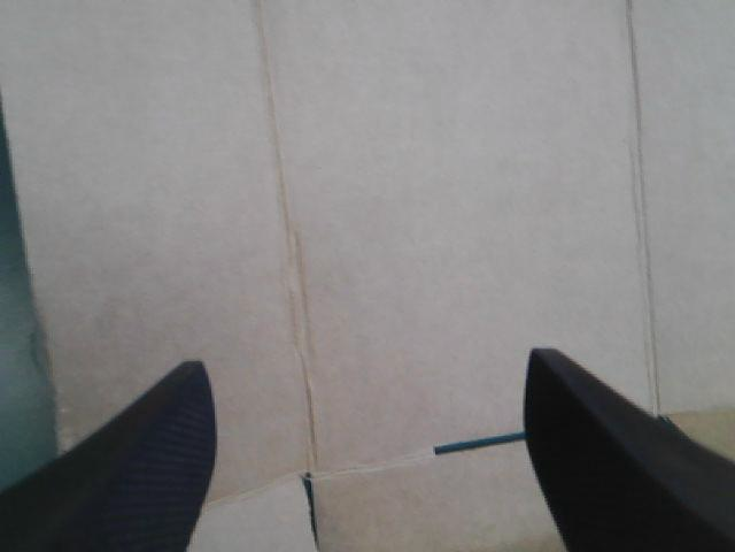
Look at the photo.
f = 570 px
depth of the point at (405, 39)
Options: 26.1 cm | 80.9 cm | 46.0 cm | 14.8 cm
26.1 cm
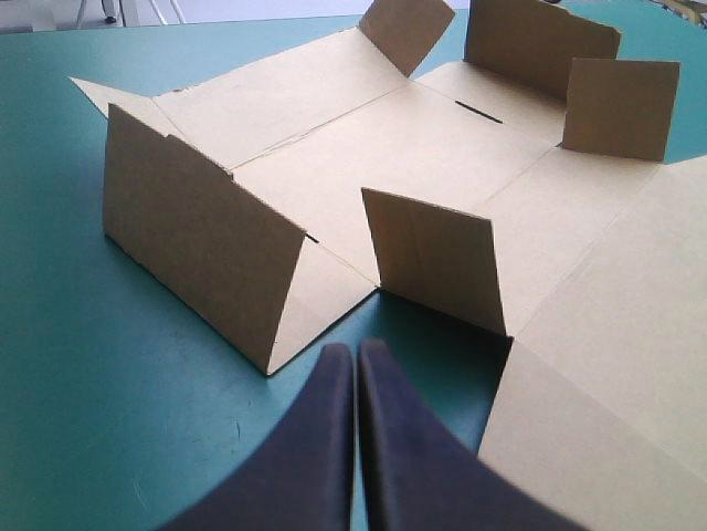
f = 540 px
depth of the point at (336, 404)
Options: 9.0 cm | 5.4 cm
9.0 cm
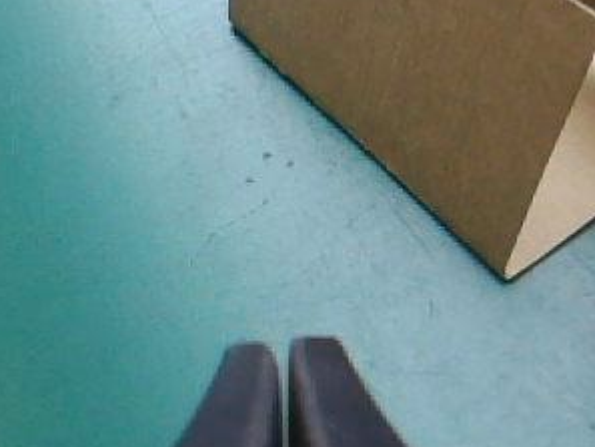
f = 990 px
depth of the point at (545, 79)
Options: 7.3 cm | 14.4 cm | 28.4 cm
28.4 cm
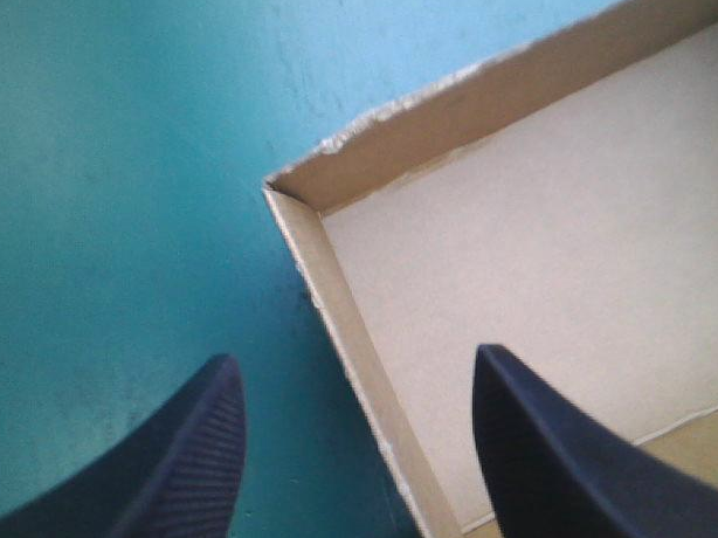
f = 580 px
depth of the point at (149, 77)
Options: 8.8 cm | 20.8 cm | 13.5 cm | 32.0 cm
32.0 cm
